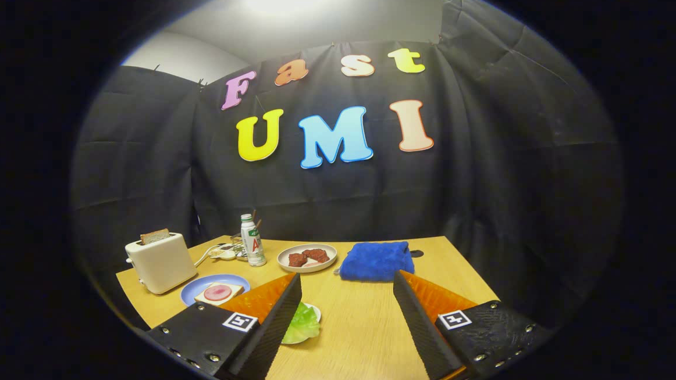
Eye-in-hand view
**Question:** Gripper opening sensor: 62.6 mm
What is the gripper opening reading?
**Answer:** 62.6 mm

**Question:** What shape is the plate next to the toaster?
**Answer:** Round

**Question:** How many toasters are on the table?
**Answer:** There is one toaster on the table.

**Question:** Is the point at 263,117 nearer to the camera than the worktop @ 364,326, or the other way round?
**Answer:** Of the point at 263,117 and the worktop @ 364,326, the one nearer the lens is the worktop @ 364,326.

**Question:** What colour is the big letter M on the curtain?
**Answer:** The letter M is blue.

